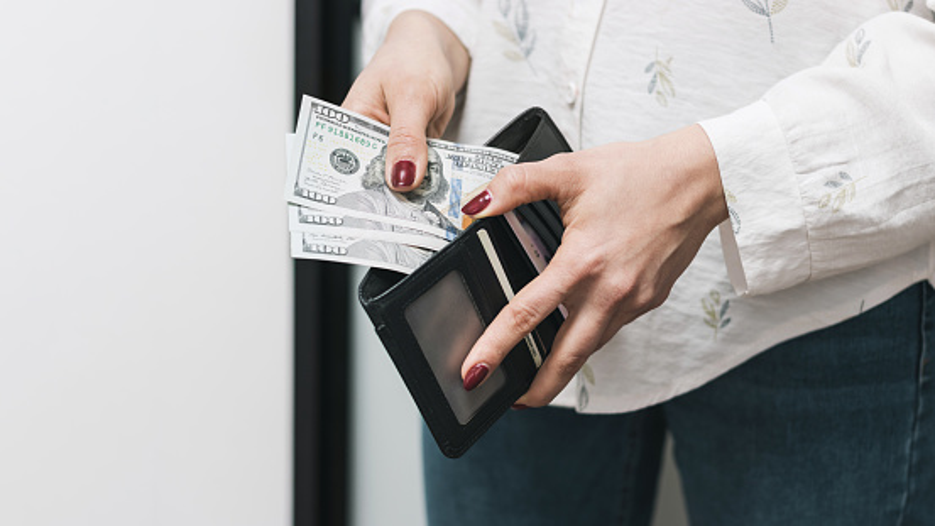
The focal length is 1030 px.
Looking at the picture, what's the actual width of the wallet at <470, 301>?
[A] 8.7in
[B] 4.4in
[B] 4.4in
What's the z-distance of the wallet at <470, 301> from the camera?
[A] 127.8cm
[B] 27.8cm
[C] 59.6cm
[C] 59.6cm
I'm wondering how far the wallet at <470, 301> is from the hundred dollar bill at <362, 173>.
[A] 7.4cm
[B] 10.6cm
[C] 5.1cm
[B] 10.6cm
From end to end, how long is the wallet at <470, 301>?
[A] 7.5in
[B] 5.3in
[A] 7.5in
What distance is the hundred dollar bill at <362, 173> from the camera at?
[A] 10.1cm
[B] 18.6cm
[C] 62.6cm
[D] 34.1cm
[C] 62.6cm
